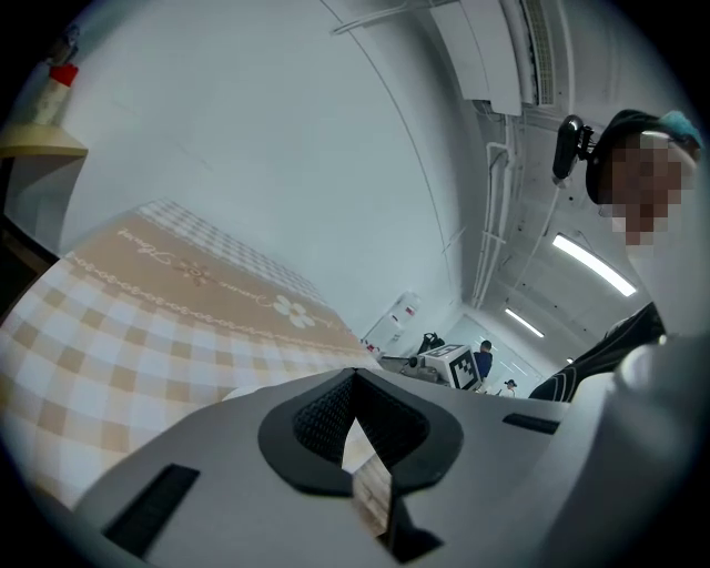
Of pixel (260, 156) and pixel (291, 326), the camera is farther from pixel (260, 156).
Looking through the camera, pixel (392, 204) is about 132.4 centimetres away.
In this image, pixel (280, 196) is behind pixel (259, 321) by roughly 42.4 centimetres.
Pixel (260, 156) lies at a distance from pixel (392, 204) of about 103.8 centimetres.
